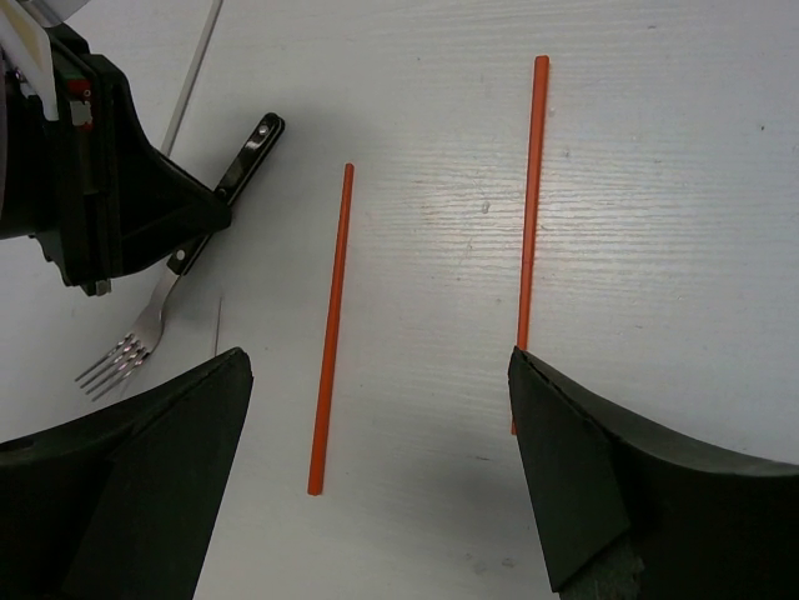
The approach depth from the fingertips to the fork at (147, 328) is about 0.110 meters.
The fork at (147, 328) is positioned to the gripper's left.
